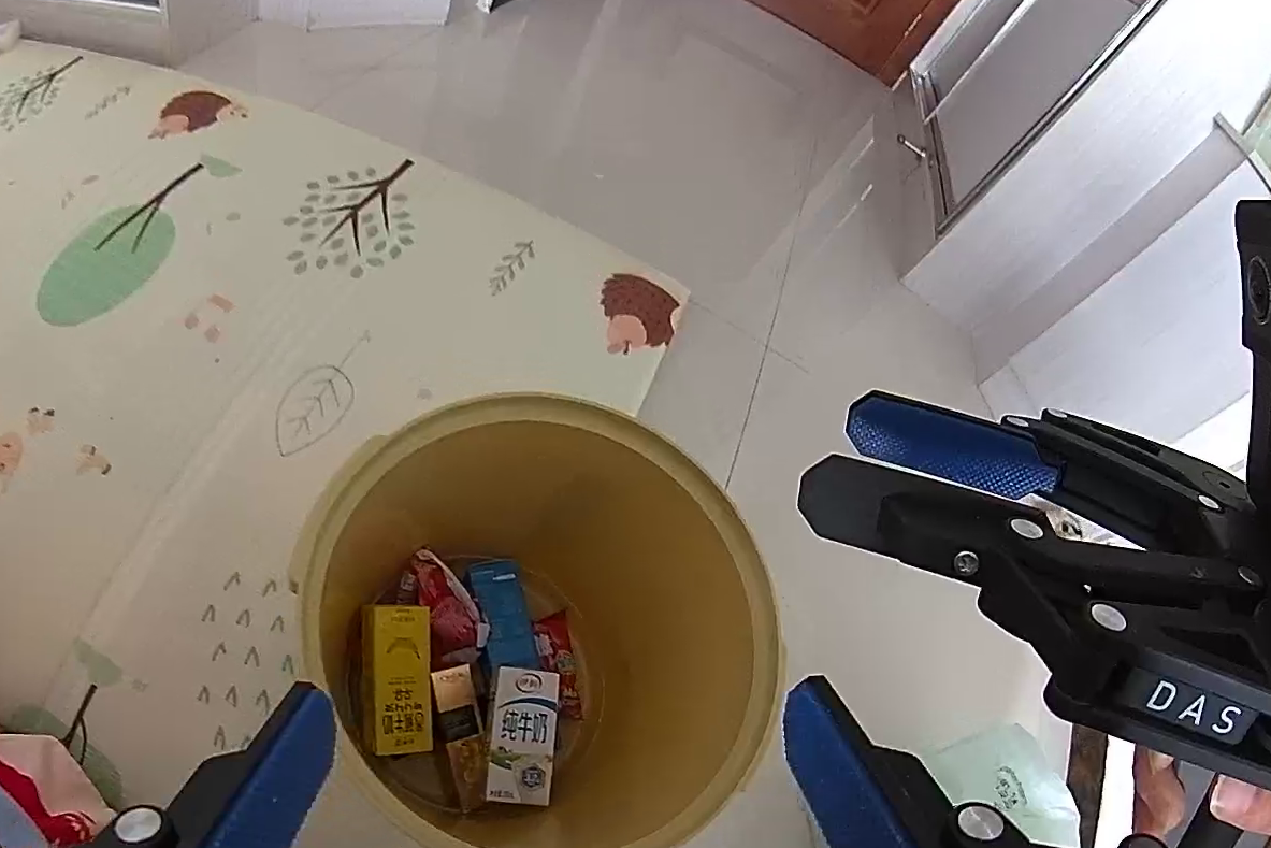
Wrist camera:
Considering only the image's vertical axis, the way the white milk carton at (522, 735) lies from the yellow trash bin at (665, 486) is down.
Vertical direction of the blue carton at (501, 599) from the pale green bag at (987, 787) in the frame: up
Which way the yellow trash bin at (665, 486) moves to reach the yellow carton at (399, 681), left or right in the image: left.
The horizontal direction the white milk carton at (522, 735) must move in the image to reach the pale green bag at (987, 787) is right.
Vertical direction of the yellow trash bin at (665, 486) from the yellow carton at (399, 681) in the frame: up
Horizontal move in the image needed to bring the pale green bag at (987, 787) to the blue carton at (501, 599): left.
